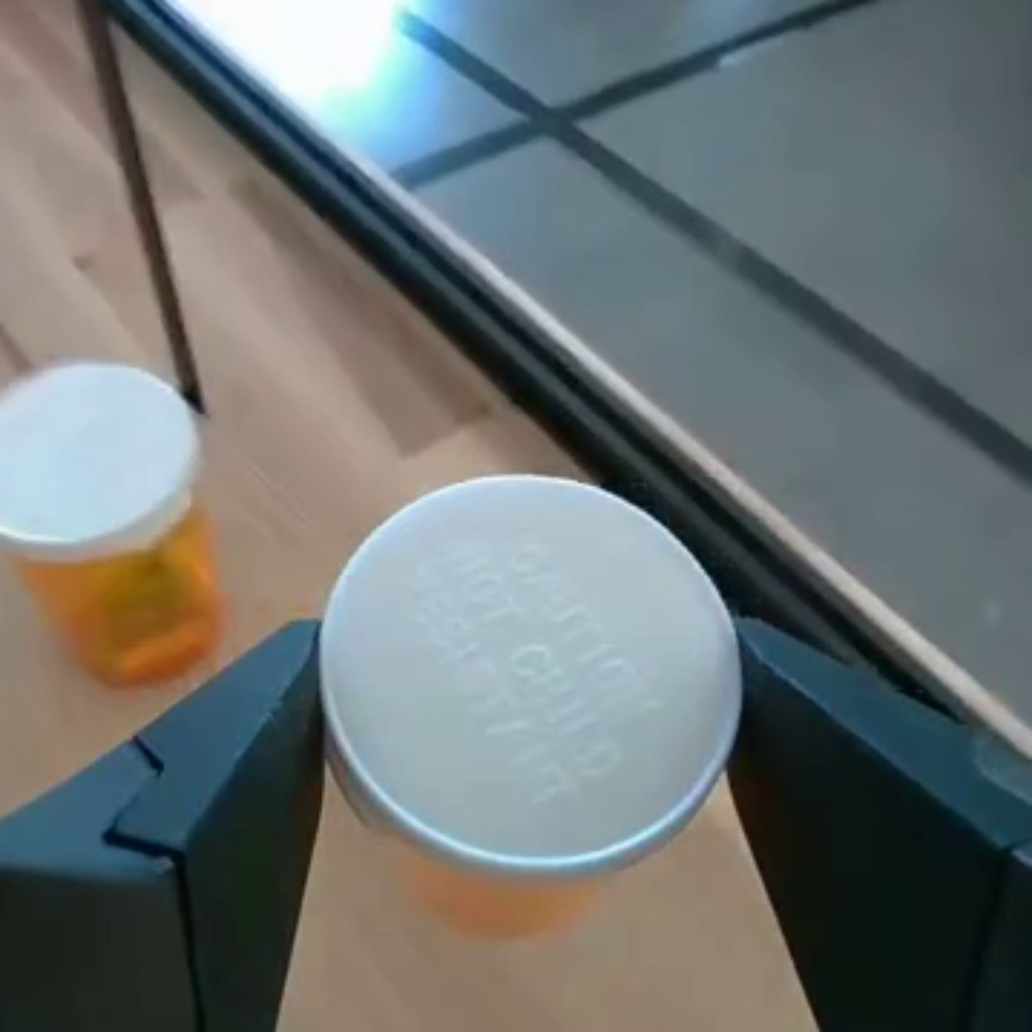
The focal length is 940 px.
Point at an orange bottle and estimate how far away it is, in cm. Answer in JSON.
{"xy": [76, 461], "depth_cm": 18.2}
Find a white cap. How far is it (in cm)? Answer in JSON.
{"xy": [530, 642], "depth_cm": 9.2}
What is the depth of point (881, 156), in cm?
190.4
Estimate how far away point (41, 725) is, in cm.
26.5
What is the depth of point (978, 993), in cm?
6.5
